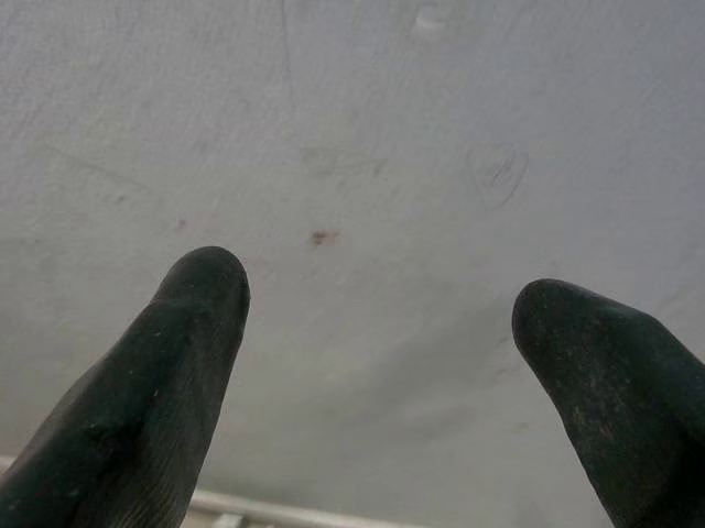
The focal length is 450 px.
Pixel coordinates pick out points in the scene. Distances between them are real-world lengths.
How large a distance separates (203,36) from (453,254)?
178mm

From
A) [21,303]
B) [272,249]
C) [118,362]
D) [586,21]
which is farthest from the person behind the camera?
[21,303]

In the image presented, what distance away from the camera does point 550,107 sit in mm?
209

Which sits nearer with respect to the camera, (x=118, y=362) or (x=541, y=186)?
(x=118, y=362)

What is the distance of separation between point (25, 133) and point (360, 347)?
25.6 cm

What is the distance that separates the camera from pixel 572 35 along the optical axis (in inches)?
7.39

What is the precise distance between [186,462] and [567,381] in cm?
6.8

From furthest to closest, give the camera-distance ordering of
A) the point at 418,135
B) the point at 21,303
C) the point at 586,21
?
the point at 21,303 → the point at 418,135 → the point at 586,21

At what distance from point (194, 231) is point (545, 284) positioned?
24.4 centimetres

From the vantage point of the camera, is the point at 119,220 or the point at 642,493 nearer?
the point at 642,493

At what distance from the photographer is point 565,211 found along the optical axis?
245 millimetres

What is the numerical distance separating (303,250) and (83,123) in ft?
0.469

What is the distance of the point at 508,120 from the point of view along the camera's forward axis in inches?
8.47

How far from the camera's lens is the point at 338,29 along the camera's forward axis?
19.8 cm

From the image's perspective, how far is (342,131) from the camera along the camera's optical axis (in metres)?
0.230

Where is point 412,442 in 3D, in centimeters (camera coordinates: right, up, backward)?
(5.4, -17.9, -44.5)

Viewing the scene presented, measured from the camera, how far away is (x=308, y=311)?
329 millimetres

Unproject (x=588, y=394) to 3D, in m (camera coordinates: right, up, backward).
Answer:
(0.040, -0.023, -0.077)

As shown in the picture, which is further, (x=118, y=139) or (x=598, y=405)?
(x=118, y=139)

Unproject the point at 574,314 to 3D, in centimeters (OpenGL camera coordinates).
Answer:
(4.1, -1.0, -8.5)

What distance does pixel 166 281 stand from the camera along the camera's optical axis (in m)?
0.087

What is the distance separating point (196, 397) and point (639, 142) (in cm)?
22.8

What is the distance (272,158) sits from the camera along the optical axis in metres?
0.247
